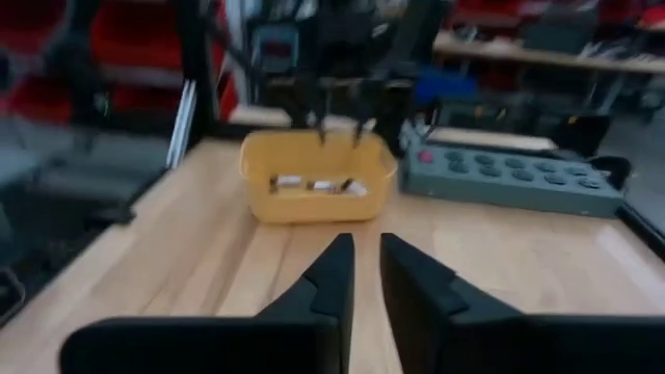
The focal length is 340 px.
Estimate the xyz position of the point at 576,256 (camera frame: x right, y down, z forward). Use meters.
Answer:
(0.324, 0.090, 0.451)

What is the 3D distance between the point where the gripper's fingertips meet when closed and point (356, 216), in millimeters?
347

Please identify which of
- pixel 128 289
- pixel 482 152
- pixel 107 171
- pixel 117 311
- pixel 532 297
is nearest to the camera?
pixel 117 311

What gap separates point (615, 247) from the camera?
473 mm

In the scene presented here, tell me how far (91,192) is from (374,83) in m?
0.421

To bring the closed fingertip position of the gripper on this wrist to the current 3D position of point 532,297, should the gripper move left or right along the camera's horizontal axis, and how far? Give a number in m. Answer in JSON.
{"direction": "right", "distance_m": 0.216}

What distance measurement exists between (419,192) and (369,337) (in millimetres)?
270

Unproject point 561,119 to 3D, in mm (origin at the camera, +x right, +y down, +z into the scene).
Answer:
(1527, -467, 2259)

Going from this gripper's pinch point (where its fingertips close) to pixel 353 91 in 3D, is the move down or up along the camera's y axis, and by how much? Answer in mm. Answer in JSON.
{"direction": "up", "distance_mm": 135}

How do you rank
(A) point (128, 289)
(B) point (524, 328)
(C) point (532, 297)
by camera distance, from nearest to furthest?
1. (B) point (524, 328)
2. (A) point (128, 289)
3. (C) point (532, 297)

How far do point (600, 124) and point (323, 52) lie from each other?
8.527 ft

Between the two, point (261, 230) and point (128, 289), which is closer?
point (128, 289)

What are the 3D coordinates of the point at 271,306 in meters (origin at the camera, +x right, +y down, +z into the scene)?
(-0.012, 0.022, 0.063)

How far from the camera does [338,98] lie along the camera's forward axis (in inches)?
16.41

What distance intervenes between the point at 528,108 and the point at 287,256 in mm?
2422

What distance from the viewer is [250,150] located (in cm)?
48.2

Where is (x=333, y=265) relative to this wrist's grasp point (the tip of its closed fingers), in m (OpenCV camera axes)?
(-0.011, 0.000, -0.028)

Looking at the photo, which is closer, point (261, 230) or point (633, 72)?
point (261, 230)

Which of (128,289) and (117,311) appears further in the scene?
(128,289)

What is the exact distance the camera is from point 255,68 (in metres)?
0.518

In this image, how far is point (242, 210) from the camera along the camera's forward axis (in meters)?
0.472

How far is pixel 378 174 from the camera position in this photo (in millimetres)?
505

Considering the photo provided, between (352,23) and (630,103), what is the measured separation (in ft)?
13.336

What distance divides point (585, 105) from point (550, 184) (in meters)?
3.144

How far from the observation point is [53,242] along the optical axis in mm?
382

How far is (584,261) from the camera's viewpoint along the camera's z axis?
44.4 cm

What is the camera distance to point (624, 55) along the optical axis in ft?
9.408
